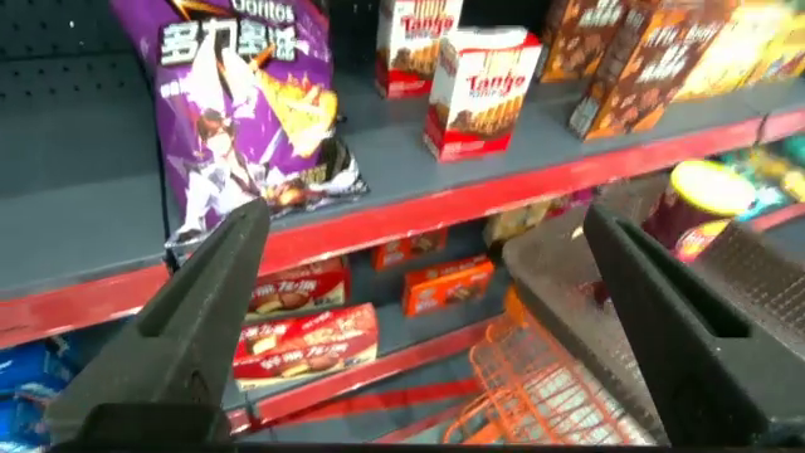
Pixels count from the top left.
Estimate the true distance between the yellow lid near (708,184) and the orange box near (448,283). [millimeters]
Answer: 460mm
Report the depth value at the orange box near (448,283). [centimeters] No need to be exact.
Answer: 79cm
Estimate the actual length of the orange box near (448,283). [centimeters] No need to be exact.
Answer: 18cm
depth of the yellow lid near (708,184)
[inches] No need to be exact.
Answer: 17in
